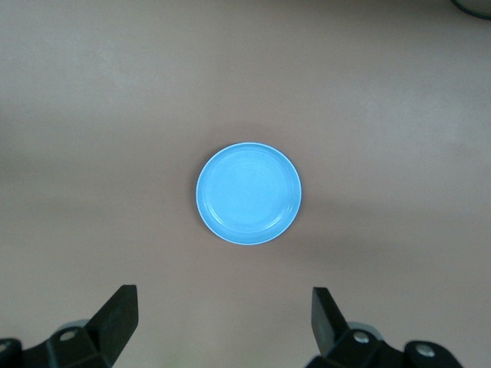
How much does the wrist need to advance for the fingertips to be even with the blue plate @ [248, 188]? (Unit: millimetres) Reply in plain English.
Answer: About 409 millimetres.
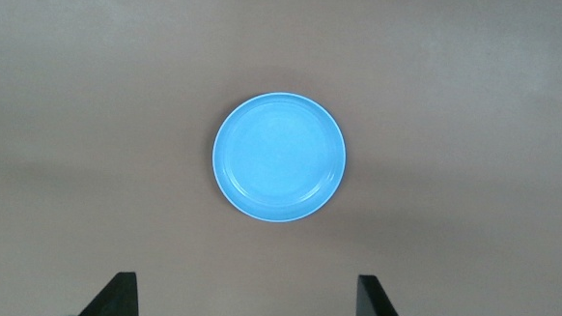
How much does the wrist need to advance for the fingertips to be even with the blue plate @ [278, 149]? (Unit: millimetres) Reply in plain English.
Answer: About 408 millimetres.
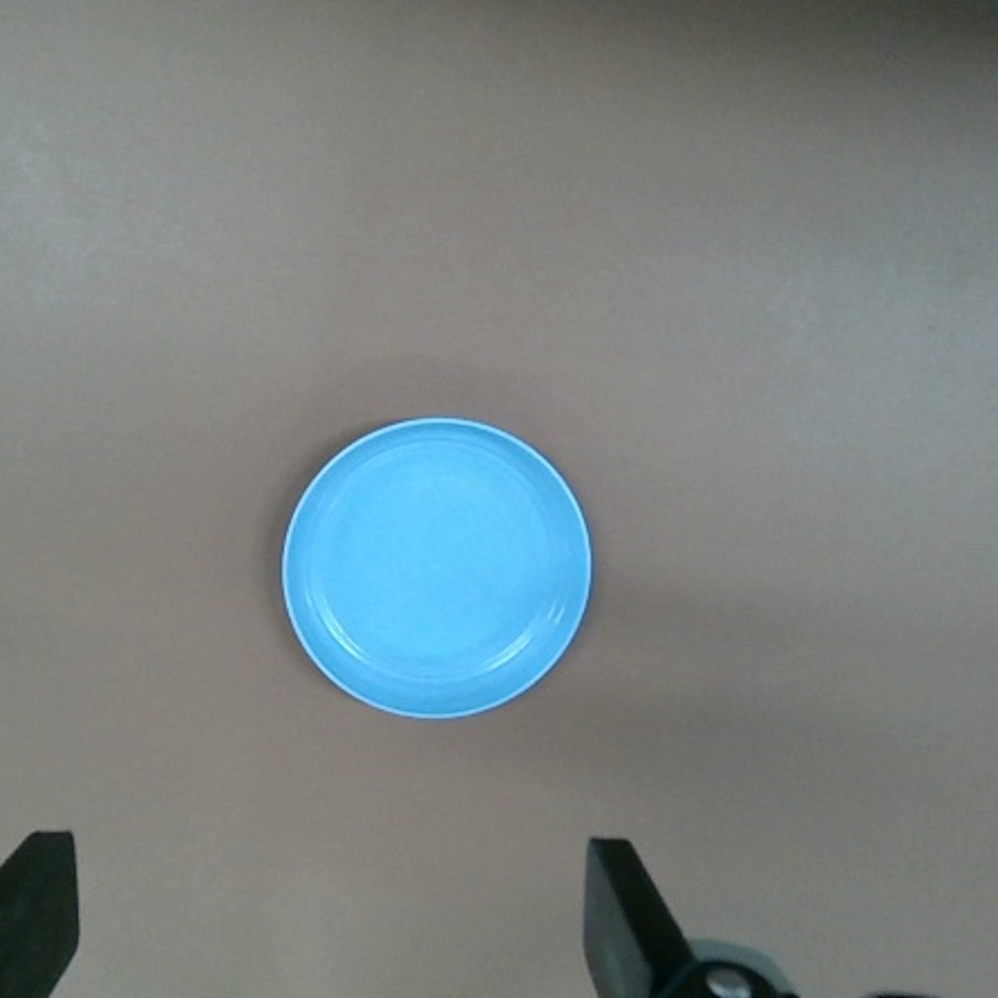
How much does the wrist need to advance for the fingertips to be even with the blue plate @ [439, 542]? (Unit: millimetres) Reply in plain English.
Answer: About 407 millimetres.
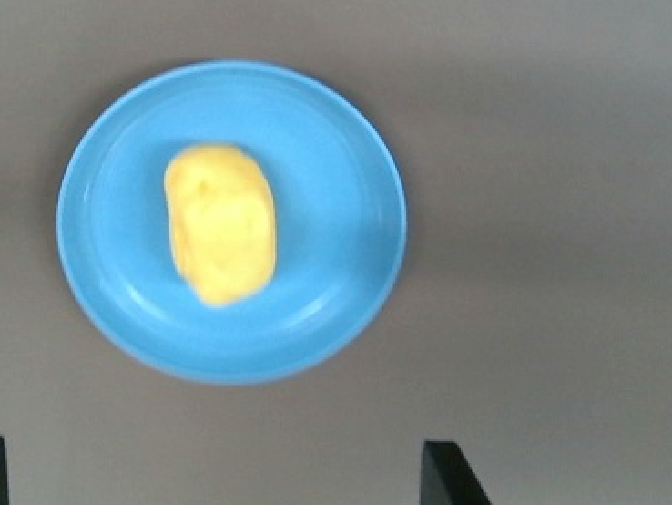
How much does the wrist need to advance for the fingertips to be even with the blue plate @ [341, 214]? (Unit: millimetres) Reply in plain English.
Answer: About 254 millimetres.
